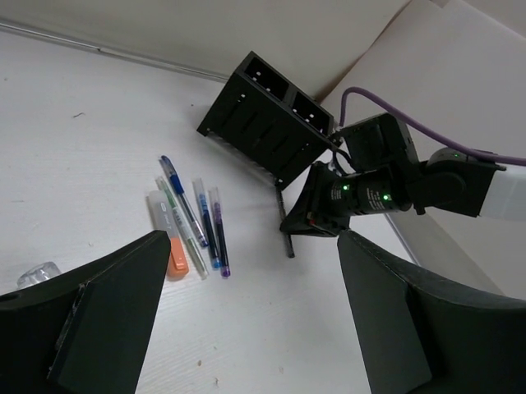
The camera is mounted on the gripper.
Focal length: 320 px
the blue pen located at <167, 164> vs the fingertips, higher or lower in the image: Higher.
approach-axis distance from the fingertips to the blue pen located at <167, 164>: 25.2 cm.
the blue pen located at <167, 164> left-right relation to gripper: Left.
